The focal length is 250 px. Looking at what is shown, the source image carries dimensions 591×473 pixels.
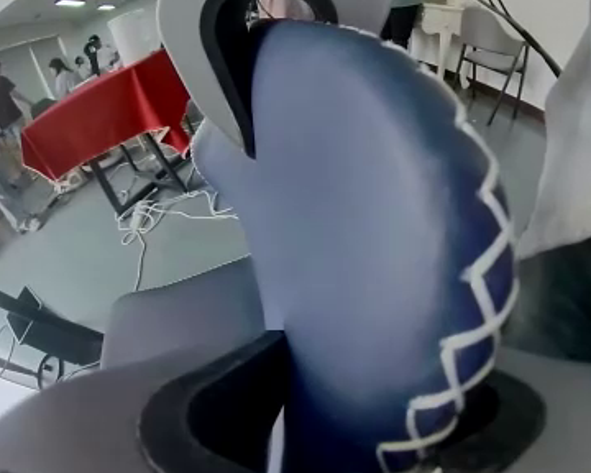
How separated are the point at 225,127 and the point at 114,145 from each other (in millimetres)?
1286

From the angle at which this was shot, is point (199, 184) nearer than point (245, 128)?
No

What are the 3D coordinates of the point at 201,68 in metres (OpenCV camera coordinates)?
(-0.046, -0.074, 0.096)

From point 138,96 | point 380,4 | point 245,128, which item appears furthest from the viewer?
point 138,96

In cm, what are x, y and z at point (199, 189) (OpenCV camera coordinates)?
(-57.7, -26.8, 144.6)

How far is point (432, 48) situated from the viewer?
5.733ft

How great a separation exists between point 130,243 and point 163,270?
0.35 m

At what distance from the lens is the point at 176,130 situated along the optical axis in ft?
3.42

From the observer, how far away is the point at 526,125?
121.9 centimetres

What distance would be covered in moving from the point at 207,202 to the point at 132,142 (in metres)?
1.33

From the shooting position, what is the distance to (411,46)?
6.405 feet

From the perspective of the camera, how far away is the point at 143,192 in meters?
1.52

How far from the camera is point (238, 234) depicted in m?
1.18

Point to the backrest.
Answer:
[370,260]

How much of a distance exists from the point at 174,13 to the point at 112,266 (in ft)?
4.94

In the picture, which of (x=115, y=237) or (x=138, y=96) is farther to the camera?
(x=115, y=237)

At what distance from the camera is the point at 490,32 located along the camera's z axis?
0.92 metres

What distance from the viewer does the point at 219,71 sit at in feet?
0.32
